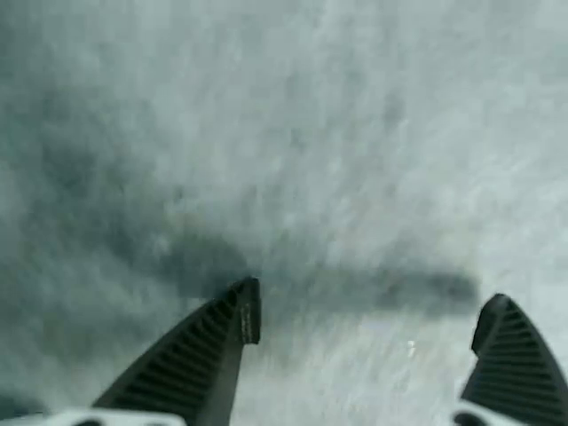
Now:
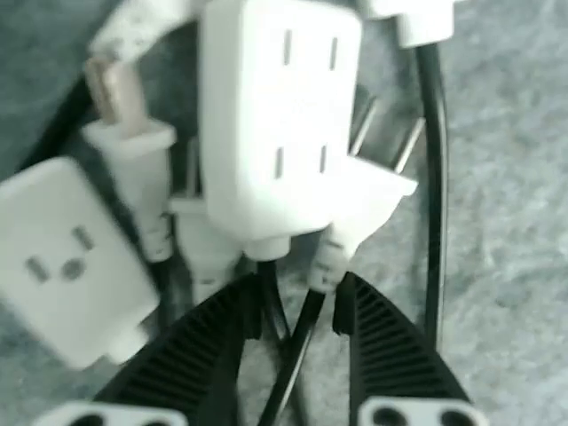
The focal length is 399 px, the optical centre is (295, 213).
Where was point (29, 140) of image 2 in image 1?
out of view
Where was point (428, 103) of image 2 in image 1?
out of view
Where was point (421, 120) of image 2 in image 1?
out of view
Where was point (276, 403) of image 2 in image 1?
out of view
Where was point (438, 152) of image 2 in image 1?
out of view
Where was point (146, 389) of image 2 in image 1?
on the gripper
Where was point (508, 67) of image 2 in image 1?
out of view
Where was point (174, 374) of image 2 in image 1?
on the gripper
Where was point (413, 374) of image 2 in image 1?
on the gripper
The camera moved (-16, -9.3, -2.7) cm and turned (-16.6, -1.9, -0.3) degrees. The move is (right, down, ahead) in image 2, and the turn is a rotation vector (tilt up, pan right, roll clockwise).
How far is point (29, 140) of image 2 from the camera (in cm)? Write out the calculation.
In image 1: out of view, so can't triangulate
Estimated depth ≈ 10.8 cm
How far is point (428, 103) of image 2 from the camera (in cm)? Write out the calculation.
In image 1: out of view, so can't triangulate
Estimated depth ≈ 10.3 cm
